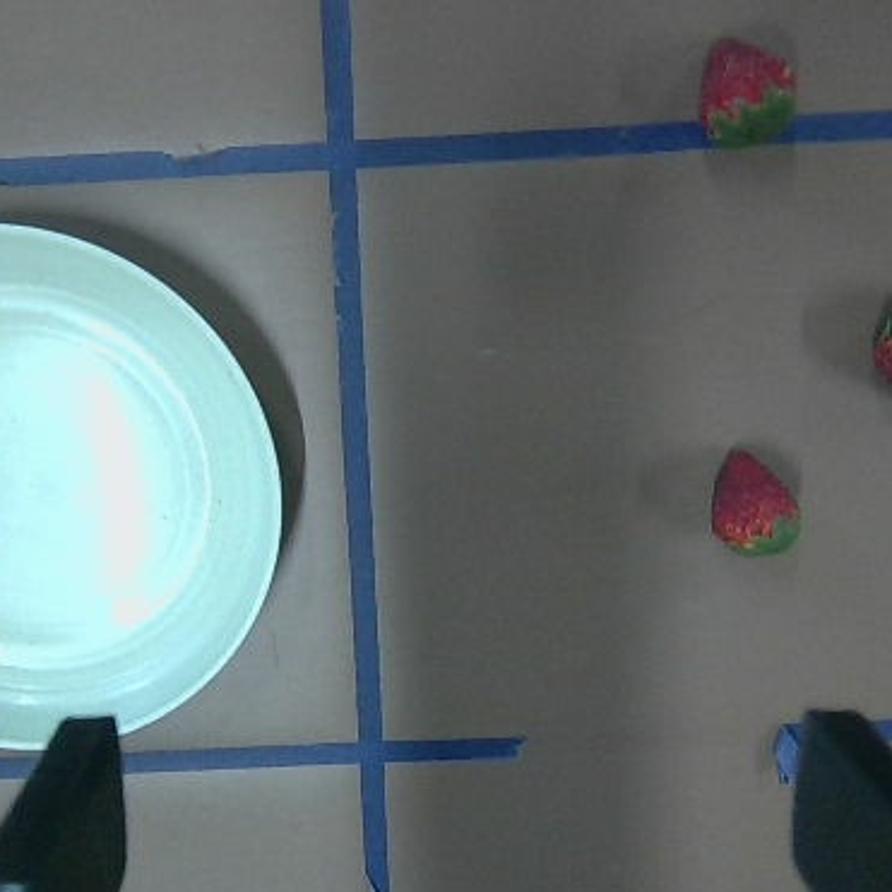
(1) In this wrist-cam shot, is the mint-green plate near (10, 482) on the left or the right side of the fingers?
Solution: That's left.
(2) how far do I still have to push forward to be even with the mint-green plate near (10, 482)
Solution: 27 centimeters forward.
